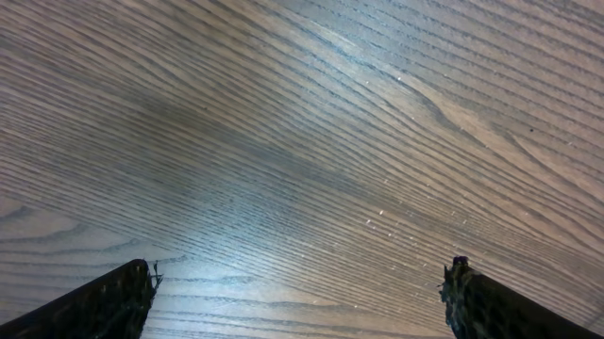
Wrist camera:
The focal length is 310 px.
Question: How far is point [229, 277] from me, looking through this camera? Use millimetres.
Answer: 211 mm.

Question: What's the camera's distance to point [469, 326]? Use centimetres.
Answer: 8.5 cm.

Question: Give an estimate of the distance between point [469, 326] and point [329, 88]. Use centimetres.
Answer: 13.4 cm.

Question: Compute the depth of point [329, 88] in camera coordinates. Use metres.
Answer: 0.178 m.

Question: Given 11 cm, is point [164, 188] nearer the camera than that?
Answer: No.

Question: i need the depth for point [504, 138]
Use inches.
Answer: 8.0 in.

